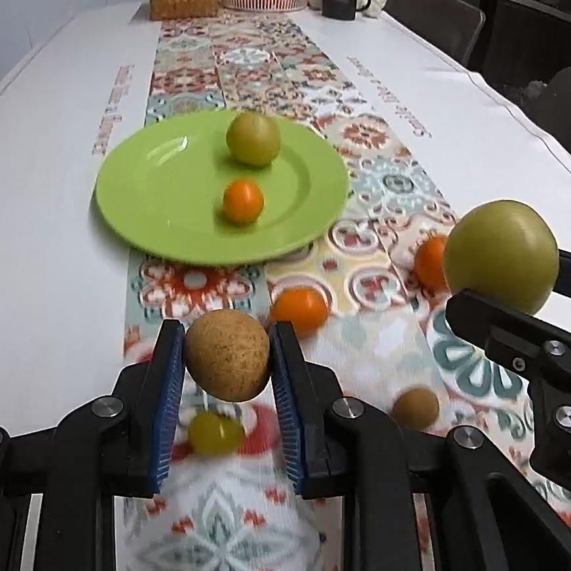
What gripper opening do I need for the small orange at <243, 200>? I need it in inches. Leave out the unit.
1.2
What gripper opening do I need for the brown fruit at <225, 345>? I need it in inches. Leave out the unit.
0.9
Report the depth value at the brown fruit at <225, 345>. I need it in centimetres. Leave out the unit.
10.0
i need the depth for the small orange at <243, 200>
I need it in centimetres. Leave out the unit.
29.7
